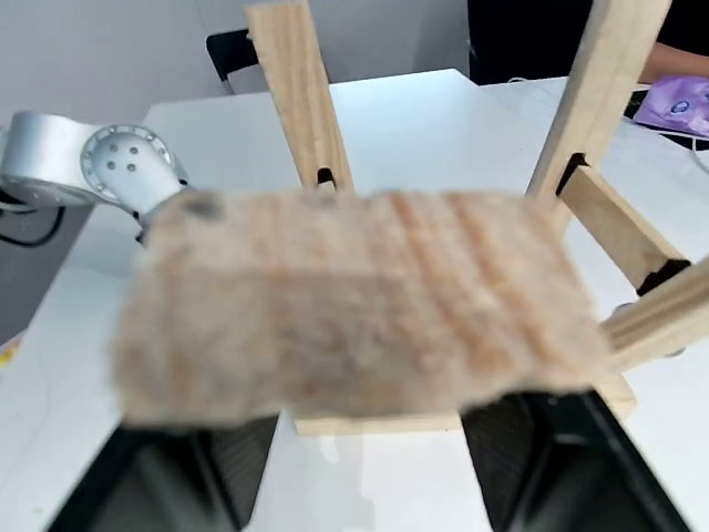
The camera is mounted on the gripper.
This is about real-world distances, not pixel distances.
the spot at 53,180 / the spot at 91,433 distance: 18.8 cm.
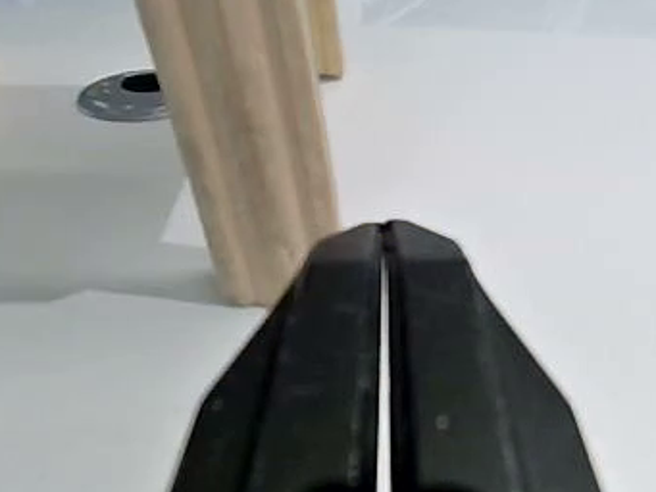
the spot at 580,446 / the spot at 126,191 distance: 19.3 cm.
